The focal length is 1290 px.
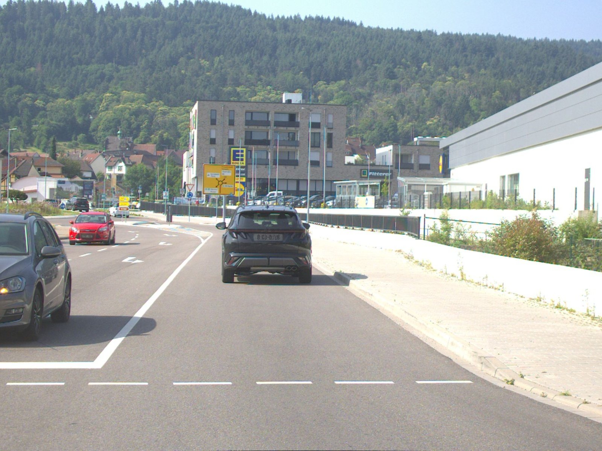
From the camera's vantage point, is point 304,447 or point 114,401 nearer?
point 304,447

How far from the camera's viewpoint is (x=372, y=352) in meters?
13.7

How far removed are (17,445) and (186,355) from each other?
5119 millimetres

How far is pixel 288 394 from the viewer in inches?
413

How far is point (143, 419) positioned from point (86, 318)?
8759mm

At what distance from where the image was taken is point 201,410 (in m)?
9.71

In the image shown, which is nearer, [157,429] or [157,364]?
[157,429]

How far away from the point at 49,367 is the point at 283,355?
2.48 meters

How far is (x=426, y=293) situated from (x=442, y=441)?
13.1 m

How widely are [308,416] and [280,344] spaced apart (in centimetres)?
503

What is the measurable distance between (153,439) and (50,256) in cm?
717

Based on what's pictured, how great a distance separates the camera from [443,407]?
9.90 metres

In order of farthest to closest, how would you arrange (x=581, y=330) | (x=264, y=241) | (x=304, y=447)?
(x=264, y=241), (x=581, y=330), (x=304, y=447)

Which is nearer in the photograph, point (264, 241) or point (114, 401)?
point (114, 401)

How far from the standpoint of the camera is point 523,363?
1212 centimetres

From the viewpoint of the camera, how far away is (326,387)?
11.0 m

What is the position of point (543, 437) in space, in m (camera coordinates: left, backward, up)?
(-1.61, -8.59, -1.41)

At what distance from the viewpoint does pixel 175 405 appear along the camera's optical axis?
9.89 m

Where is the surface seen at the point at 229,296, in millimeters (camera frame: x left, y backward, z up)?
(1243, -22323, -1223)

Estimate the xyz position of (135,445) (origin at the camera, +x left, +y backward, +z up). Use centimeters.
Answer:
(105, -821, -139)

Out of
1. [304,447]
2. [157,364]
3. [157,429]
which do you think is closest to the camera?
[304,447]

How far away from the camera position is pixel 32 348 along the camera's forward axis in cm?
1373

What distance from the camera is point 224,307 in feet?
64.9
